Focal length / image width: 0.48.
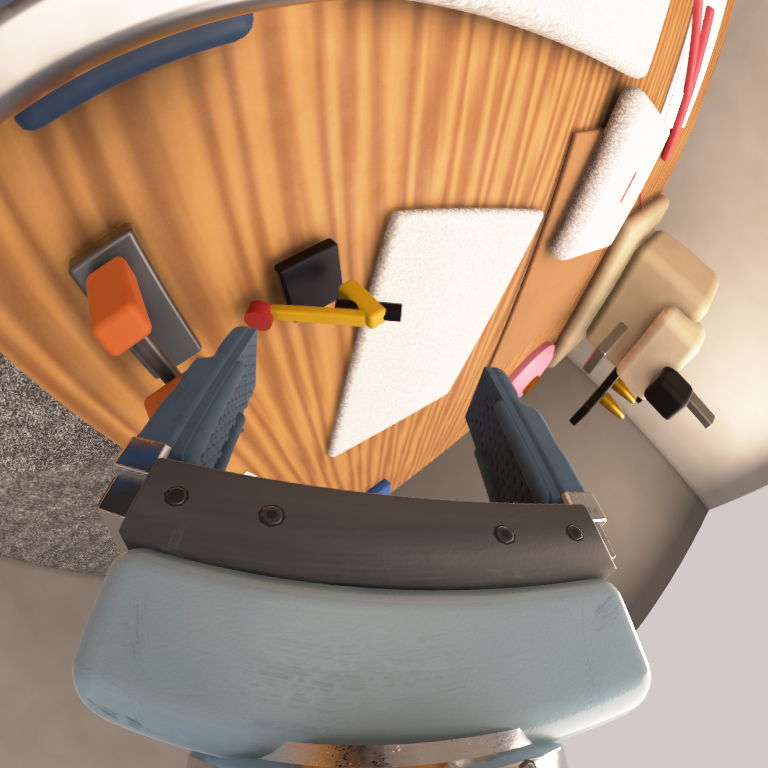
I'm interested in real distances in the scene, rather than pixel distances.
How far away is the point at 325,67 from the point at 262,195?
0.358 ft

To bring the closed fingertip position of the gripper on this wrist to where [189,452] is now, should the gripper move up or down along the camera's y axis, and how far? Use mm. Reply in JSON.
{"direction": "down", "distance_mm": 20}

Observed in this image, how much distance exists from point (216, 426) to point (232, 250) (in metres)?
0.213

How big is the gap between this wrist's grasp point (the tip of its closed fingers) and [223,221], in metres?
0.184

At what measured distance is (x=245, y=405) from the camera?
0.449 ft

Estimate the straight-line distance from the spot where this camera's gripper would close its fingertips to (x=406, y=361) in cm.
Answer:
43.1

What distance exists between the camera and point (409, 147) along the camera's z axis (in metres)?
0.291

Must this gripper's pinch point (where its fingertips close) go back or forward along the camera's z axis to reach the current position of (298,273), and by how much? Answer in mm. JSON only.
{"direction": "forward", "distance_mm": 144}

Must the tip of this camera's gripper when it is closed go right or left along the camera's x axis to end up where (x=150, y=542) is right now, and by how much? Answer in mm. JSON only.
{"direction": "left", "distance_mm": 31}

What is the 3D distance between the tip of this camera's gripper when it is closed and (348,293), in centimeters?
17.1

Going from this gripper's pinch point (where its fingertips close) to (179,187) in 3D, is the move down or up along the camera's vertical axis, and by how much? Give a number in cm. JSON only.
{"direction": "up", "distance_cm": 12.8}

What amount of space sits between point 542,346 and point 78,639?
2.791 meters

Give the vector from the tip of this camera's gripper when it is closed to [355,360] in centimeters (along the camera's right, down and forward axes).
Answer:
(-3.1, -2.8, 33.2)

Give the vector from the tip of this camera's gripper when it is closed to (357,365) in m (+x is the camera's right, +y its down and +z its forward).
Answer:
(-0.029, -0.021, 0.339)

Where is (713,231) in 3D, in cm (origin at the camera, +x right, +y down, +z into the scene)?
(155.9, -72.1, 112.3)

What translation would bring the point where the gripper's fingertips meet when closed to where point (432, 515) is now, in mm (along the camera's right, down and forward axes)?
(16, 28, -88)

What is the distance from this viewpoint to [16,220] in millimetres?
123

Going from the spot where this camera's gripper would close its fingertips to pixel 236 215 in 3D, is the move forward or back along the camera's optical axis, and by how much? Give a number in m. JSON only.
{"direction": "forward", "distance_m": 0.087}

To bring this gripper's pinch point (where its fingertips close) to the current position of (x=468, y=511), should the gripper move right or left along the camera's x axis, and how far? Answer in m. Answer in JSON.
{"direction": "right", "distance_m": 0.023}

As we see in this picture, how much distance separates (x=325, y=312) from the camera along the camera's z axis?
0.297 m
